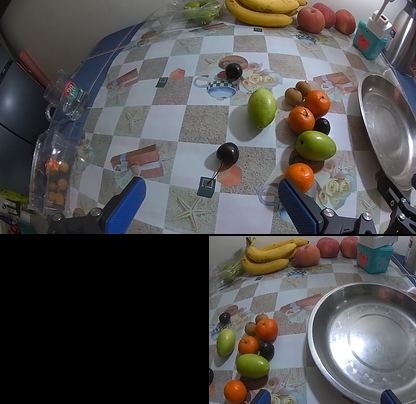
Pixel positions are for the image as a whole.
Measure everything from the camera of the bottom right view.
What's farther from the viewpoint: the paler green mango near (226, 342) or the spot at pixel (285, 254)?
the spot at pixel (285, 254)

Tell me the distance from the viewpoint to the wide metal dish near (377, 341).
20.7 cm

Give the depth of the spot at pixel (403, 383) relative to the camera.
15.4 cm

